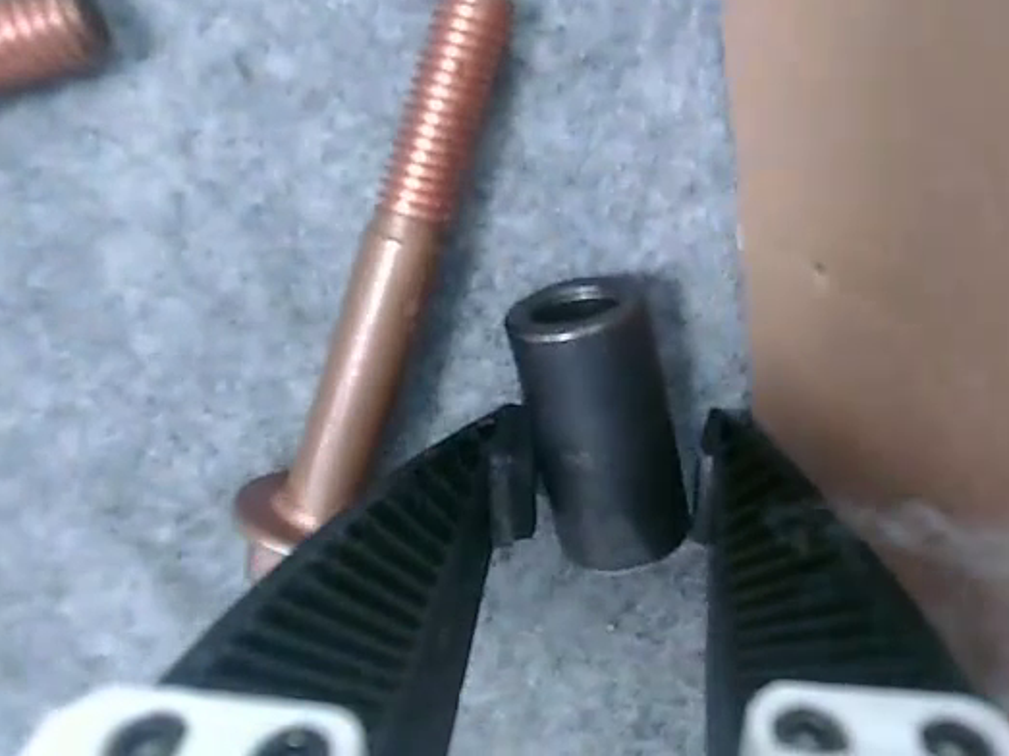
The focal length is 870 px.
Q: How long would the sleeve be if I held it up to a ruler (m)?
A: ~0.036 meters
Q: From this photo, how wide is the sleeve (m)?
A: ~0.017 meters
